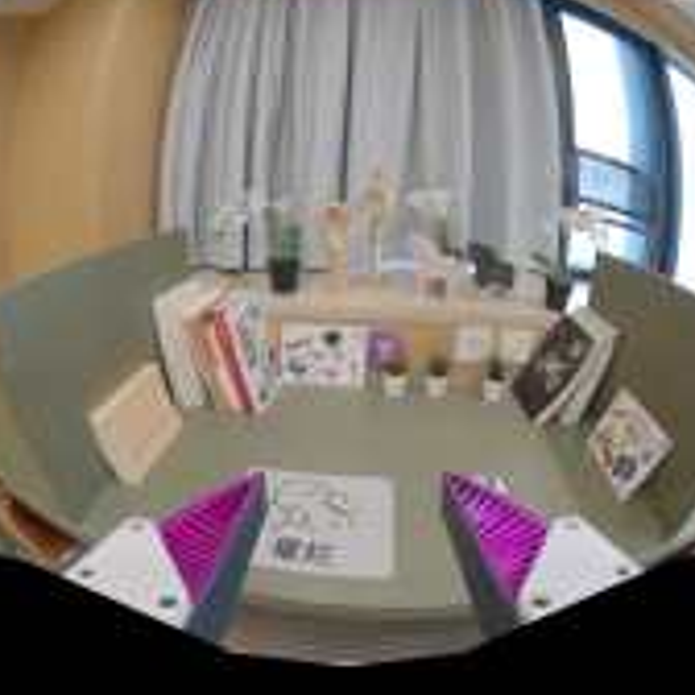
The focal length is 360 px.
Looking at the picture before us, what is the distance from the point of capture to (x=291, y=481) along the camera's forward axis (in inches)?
23.55

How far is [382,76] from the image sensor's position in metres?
0.959

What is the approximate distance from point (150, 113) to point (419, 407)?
4.190ft

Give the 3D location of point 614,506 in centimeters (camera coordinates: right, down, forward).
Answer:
(49.3, 30.0, 47.8)

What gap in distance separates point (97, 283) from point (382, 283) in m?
0.741

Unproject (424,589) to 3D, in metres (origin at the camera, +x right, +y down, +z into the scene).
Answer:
(0.103, 0.329, 0.402)

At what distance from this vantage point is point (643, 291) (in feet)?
1.787

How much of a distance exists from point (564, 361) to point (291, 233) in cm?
74.5

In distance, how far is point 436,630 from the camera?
871mm

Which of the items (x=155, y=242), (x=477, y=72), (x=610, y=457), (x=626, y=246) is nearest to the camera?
(x=610, y=457)

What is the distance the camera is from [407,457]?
66.7cm

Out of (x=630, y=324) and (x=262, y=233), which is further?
(x=262, y=233)

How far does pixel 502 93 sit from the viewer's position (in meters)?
0.902

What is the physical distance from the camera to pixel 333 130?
0.998 meters

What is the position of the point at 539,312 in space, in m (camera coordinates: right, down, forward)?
(0.491, -0.087, 0.830)

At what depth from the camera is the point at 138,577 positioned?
6.7 centimetres

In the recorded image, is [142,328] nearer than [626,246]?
Yes

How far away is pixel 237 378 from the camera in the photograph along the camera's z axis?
0.754 metres

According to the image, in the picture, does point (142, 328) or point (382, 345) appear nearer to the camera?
point (142, 328)

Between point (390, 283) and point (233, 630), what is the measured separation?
1.226 metres

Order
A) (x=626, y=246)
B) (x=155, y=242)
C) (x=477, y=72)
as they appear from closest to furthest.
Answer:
(x=155, y=242) < (x=477, y=72) < (x=626, y=246)

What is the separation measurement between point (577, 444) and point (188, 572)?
0.815m

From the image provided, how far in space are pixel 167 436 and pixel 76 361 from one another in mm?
268
